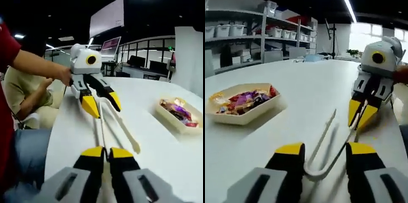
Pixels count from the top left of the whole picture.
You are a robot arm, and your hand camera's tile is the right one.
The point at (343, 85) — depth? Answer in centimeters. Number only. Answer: 43.0
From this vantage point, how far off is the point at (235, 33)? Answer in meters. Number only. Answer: 1.571
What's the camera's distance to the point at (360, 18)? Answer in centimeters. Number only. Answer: 393.2
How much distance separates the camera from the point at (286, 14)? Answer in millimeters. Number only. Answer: 3143
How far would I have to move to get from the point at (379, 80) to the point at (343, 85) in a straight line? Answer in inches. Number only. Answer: 9.1
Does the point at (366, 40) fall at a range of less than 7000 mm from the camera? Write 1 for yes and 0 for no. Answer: 1
